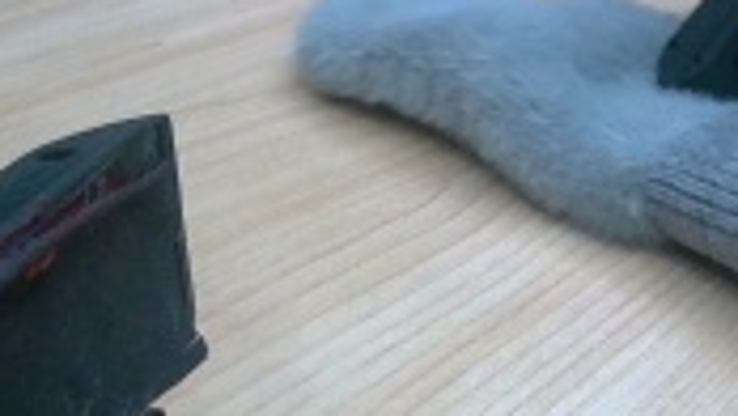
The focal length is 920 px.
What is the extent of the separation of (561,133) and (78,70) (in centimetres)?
18.7

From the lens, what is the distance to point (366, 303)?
21.3 cm

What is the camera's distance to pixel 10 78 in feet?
1.12

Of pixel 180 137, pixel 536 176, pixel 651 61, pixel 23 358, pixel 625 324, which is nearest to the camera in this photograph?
pixel 23 358

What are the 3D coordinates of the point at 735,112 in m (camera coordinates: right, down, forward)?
(0.092, -0.024, 0.218)

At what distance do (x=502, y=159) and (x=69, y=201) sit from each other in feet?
0.57

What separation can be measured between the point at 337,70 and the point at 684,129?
11.4cm

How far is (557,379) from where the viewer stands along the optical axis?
0.18 m

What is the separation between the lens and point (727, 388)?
176 mm

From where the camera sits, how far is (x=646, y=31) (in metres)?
0.27

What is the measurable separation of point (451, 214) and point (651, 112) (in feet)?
0.19

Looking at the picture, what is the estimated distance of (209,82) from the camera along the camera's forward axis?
32.3 centimetres

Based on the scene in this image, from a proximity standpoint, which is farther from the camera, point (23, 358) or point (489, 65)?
point (489, 65)

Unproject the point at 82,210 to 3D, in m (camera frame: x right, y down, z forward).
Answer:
(-0.022, 0.000, 0.079)

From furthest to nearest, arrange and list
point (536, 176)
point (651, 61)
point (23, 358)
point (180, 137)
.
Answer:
point (180, 137)
point (651, 61)
point (536, 176)
point (23, 358)

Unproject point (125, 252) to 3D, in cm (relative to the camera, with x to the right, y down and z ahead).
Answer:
(-2.0, 0.4, 8.5)

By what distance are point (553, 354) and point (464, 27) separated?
0.11m

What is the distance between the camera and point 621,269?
0.21m

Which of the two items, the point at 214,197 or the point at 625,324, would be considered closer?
the point at 625,324

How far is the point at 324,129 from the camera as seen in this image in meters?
0.29

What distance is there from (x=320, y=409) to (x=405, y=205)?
2.89 inches

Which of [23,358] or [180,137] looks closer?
[23,358]

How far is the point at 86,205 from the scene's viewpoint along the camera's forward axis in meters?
0.08
